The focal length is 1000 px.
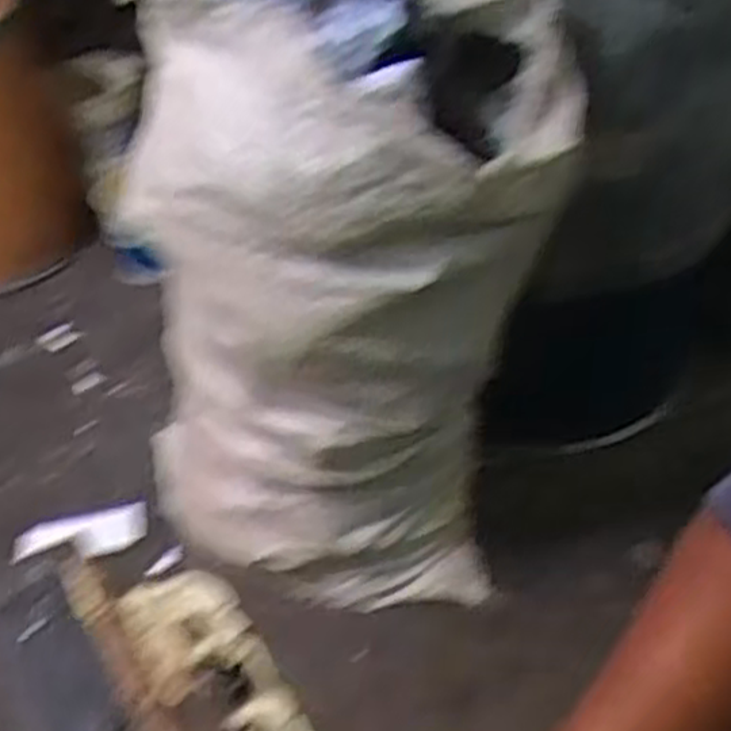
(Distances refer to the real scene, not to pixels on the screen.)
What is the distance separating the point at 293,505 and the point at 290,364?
0.939 ft

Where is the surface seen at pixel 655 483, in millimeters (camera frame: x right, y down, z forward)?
(449, 185, 1583)

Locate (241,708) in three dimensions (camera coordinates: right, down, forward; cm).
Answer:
(-7.1, 19.6, 56.4)

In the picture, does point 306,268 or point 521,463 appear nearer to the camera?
point 306,268

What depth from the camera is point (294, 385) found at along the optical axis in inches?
46.76

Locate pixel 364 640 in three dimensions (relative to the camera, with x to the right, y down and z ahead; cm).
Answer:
(-0.1, 40.8, 147.8)

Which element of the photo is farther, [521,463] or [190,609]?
[521,463]

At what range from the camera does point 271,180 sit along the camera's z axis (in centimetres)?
100.0

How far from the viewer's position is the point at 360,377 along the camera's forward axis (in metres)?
1.187

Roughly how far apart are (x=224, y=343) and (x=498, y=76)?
1.415ft

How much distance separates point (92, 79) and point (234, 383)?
66.91 inches

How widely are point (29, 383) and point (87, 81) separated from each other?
3.641 feet

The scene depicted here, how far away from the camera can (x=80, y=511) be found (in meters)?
1.680

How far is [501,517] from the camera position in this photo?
1544mm

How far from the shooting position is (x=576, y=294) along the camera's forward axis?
1490mm

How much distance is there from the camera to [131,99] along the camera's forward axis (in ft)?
6.927

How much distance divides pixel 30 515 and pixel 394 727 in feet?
2.317

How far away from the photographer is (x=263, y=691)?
0.575 meters

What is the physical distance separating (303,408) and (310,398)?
0.021 meters

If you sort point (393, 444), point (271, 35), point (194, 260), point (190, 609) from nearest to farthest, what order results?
point (190, 609), point (271, 35), point (194, 260), point (393, 444)

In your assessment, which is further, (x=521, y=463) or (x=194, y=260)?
(x=521, y=463)

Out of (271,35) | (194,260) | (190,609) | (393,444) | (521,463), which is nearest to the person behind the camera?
(190,609)

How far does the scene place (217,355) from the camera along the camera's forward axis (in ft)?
4.002
